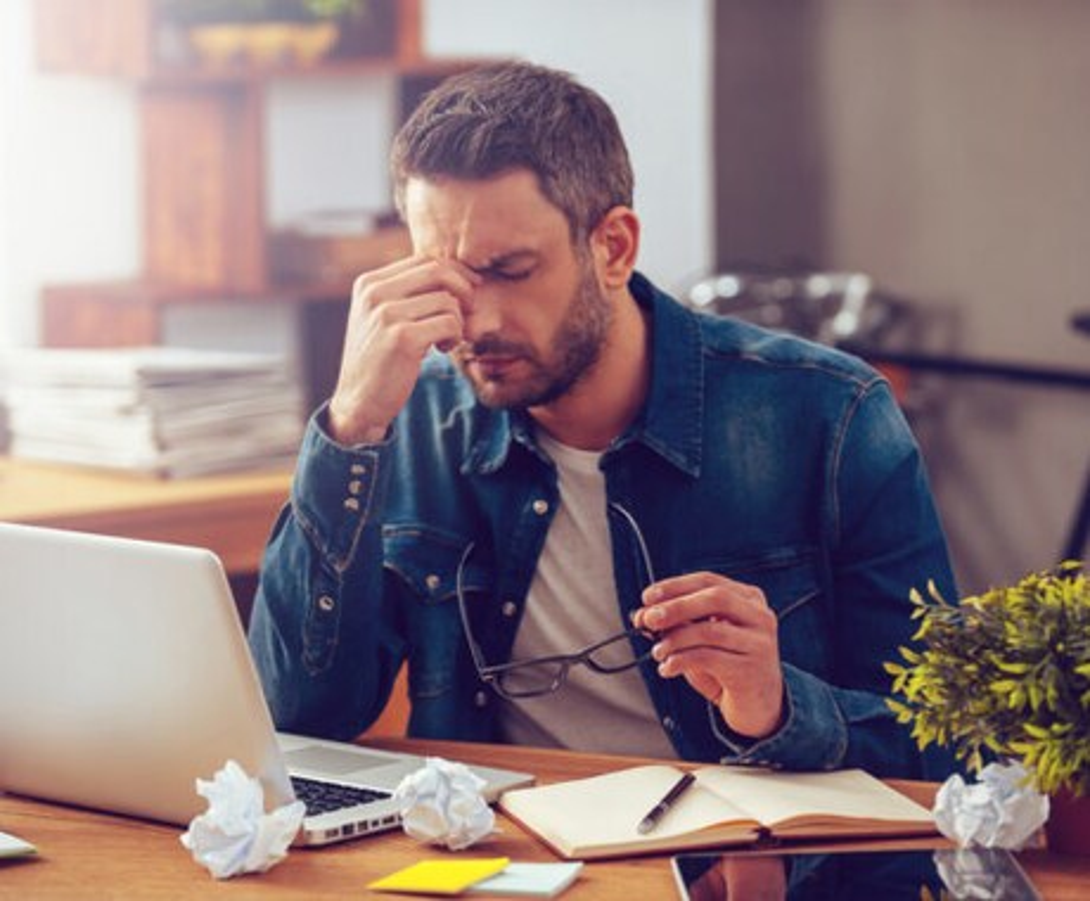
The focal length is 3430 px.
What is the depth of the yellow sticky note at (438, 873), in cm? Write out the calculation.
Endpoints: (369, 885), (509, 860)
Actual size: about 8.1 cm
Size in pixels = sqrt((509 - 369)^2 + (885 - 860)^2) = 142 px
Depth = focal length * actual size / size in pixels = 3430 * 8.1 / 142 = 195.7 cm
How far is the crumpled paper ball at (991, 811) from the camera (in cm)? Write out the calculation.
Endpoints: (932, 807), (1049, 807)
Actual size: about 6.8 cm
Size in pixels = 1049 - 932 = 117 px
Depth = focal length * actual size / size in pixels = 3430 * 6.8 / 117 = 199.4 cm
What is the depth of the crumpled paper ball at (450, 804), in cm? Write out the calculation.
Endpoints: (397, 808), (491, 808)
Actual size: about 5.6 cm
Size in pixels = 491 - 397 = 94 px
Depth = focal length * actual size / size in pixels = 3430 * 5.6 / 94 = 204.3 cm
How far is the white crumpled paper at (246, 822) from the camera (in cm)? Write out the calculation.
Endpoints: (196, 781), (293, 841)
Actual size: about 6.6 cm
Size in pixels = sqrt((293 - 196)^2 + (841 - 781)^2) = 114 px
Depth = focal length * actual size / size in pixels = 3430 * 6.6 / 114 = 198.6 cm
